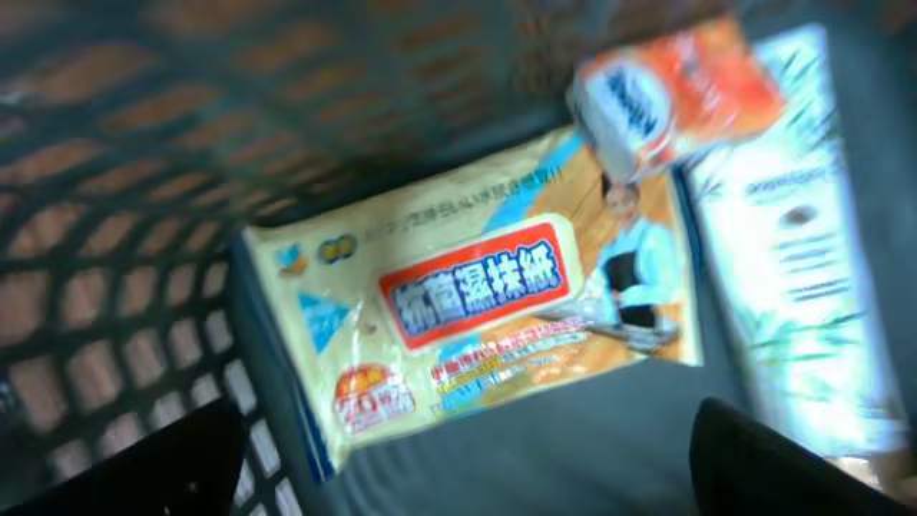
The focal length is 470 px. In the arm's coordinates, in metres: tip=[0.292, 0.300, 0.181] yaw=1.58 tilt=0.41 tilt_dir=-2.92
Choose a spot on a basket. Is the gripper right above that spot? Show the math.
Basket: at (208, 115)
Spot straight below the gripper: (481, 314)
Error right in the picture ≈ -0.078 m
Error up in the picture ≈ 0.073 m
Picture right, in the arm's axes = (cos(yaw), sin(yaw)) = (cos(1.58), sin(1.58)) = (-0.009, 1.000)
Picture up, in the arm's axes = (-sin(yaw), cos(yaw)) = (-1.000, -0.009)
Move = error right * picture right + error up * picture up = -0.078 * (-0.009, 1.000) + 0.073 * (-1.000, -0.009) = (-0.072, -0.079) m
New position = tip + move = (0.292, 0.300) + (-0.072, -0.079) = (0.220, 0.221) m
Length of the move = sqrt((-0.072)^2 + (-0.079)^2) = 0.107 m
Lined up (within 0.02 m)? 0.107 >= 0.02, so no
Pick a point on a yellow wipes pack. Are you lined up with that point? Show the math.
Yellow wipes pack: at (492, 284)
Spot straight below the gripper: (481, 314)
Error right in the picture ≈ 0.004 m
Error up in the picture ≈ 0.015 m
Picture right, in the arm's axes = (cos(yaw), sin(yaw)) = (cos(1.58), sin(1.58)) = (-0.009, 1.000)
Picture up, in the arm's axes = (-sin(yaw), cos(yaw)) = (-1.000, -0.009)
Move = error right * picture right + error up * picture up = 0.004 * (-0.009, 1.000) + 0.015 * (-1.000, -0.009) = (-0.015, 0.004) m
New position = tip + move = (0.292, 0.300) + (-0.015, 0.004) = (0.277, 0.304) m
Length of the move = sqrt((-0.015)^2 + 0.004^2) = 0.016 m
Lined up (within 0.02 m)? 0.016 < 0.02, so yes
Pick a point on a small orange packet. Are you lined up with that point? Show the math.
Small orange packet: at (674, 93)
Spot straight below the gripper: (481, 314)
Error right in the picture ≈ 0.079 m
Error up in the picture ≈ 0.098 m
Picture right, in the arm's axes = (cos(yaw), sin(yaw)) = (cos(1.58), sin(1.58)) = (-0.009, 1.000)
Picture up, in the arm's axes = (-sin(yaw), cos(yaw)) = (-1.000, -0.009)
Move = error right * picture right + error up * picture up = 0.079 * (-0.009, 1.000) + 0.098 * (-1.000, -0.009) = (-0.099, 0.078) m
New position = tip + move = (0.292, 0.300) + (-0.099, 0.078) = (0.193, 0.378) m
Length of the move = sqrt((-0.099)^2 + 0.078^2) = 0.126 m
Lined up (within 0.02 m)? 0.126 >= 0.02, so no
